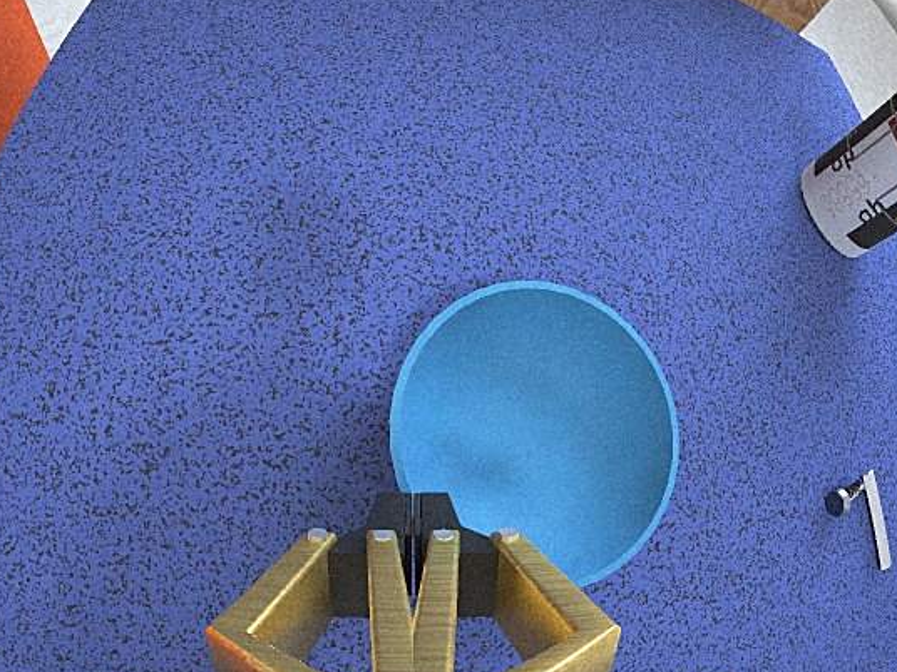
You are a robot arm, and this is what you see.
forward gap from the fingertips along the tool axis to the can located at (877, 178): 9.1 cm.
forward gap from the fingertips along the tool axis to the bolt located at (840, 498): 5.2 cm.
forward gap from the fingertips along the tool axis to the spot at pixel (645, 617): 2.7 cm.
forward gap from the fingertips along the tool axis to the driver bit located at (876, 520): 5.8 cm.
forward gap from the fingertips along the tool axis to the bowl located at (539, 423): 5.2 cm.
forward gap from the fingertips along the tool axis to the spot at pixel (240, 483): 2.7 cm.
